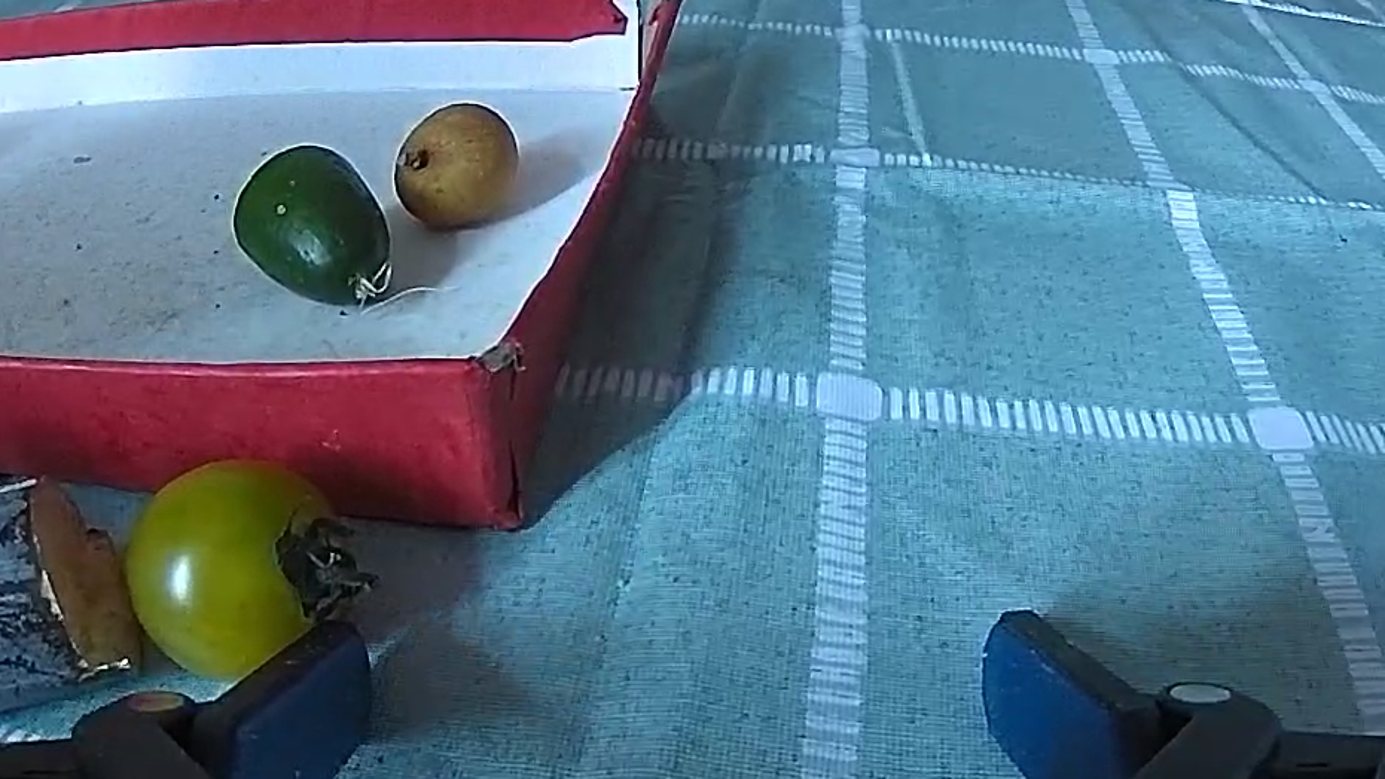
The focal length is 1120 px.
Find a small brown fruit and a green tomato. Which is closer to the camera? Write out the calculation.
Small brown fruit: pixel (452, 177), depth ≈ 25.3 cm
Green tomato: pixel (238, 561), depth ≈ 14.5 cm
Comparison: 14.5 < 25.3
Answer: green tomato
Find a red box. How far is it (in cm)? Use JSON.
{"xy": [23, 265], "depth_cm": 25.8}
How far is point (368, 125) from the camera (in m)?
0.31
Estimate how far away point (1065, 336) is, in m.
0.23
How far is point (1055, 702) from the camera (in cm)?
11.7
